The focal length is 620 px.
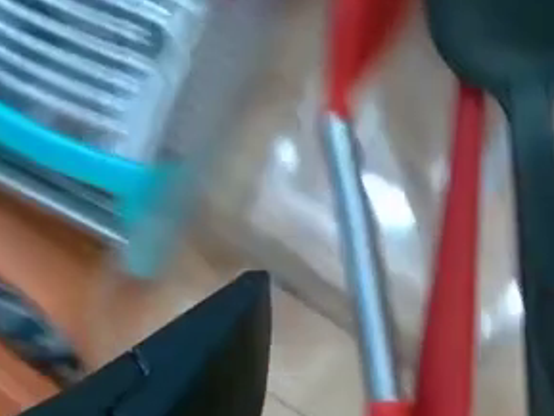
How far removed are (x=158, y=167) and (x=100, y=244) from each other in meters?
0.07

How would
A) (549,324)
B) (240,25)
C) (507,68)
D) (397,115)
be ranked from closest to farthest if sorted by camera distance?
(549,324) → (507,68) → (240,25) → (397,115)

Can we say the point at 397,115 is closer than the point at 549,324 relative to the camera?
No

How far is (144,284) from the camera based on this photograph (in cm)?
36.0

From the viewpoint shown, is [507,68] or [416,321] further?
[416,321]

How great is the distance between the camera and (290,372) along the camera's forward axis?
0.34 metres

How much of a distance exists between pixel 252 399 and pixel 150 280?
0.898ft

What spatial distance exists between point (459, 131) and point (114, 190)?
0.454 ft

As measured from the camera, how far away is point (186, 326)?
0.08m

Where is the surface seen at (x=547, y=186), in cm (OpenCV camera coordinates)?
(9.4, -0.7, 20.6)

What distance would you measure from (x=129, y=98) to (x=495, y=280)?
186 millimetres

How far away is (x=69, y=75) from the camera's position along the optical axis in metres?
0.24

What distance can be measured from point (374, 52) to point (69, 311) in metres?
0.17

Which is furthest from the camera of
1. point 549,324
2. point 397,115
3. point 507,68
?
point 397,115

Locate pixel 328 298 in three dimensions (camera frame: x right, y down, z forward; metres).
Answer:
(0.028, 0.047, 0.325)

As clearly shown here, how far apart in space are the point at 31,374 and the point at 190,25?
25.9 cm

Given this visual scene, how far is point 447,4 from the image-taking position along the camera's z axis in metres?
0.22

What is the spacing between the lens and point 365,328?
0.22m

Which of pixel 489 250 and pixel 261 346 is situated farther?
pixel 489 250

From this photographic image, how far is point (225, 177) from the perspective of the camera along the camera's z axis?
329 millimetres

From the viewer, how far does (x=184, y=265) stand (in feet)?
1.14

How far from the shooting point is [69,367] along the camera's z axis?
0.931 ft

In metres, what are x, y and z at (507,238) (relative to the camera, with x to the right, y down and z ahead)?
(0.110, 0.015, 0.287)
